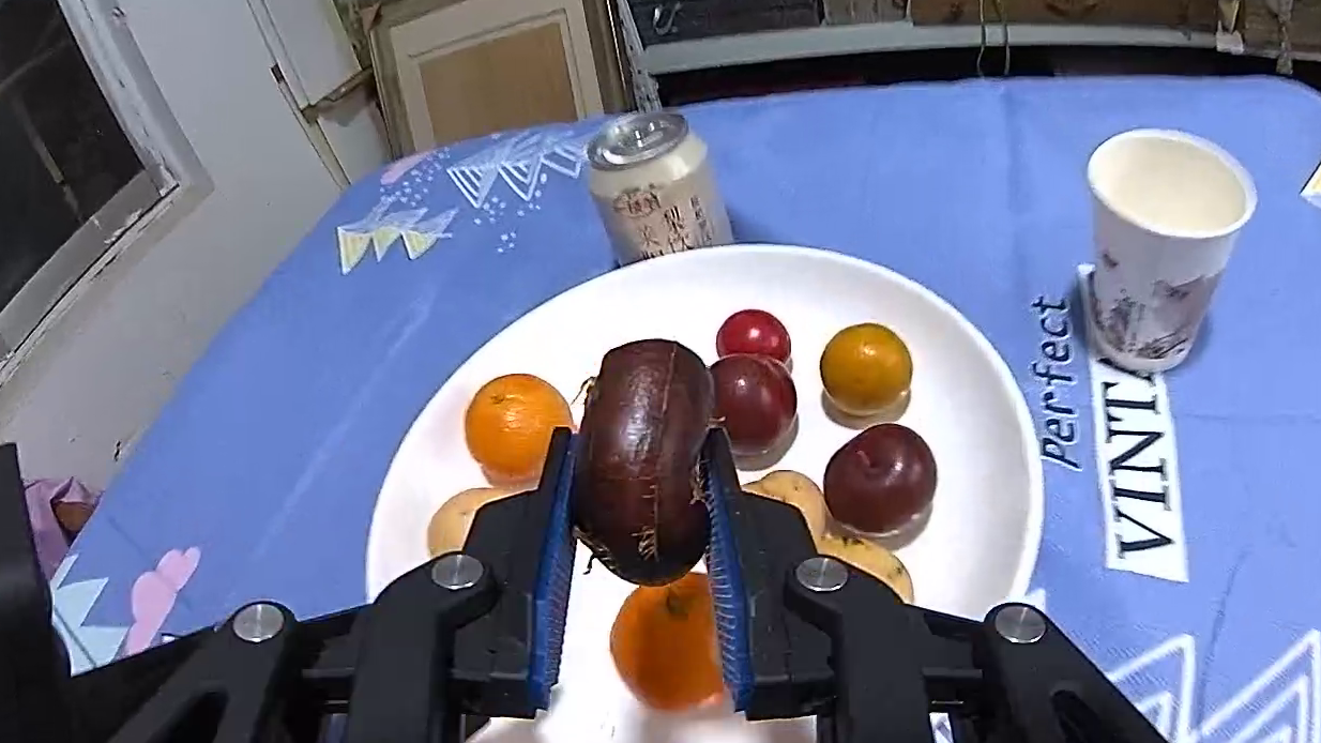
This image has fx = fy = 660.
Were the paper cup swapped with the yellow fruit located at (865, 361), would the paper cup move toward the right side of the frame?
No

From the camera's viewpoint, on which side of the yellow fruit located at (865, 361) is the paper cup not located: right or left?
Left

